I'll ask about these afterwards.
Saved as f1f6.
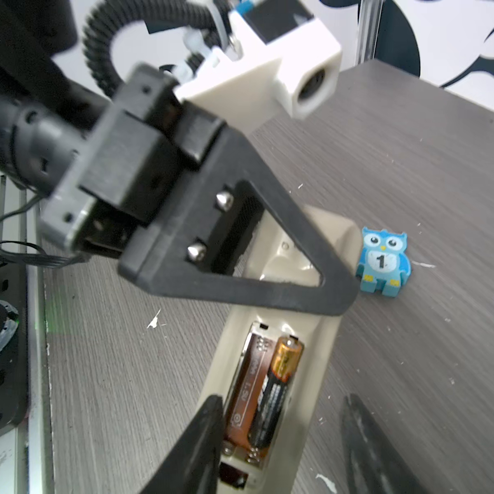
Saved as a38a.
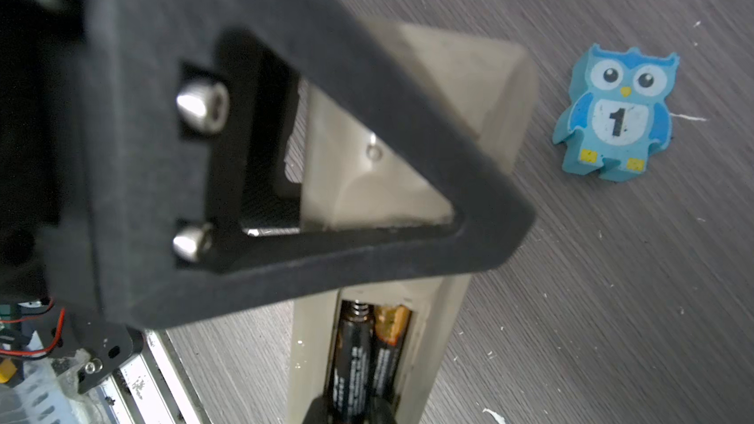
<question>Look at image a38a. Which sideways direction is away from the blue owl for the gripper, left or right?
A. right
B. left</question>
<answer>B</answer>
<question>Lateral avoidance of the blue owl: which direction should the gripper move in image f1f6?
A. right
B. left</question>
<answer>B</answer>
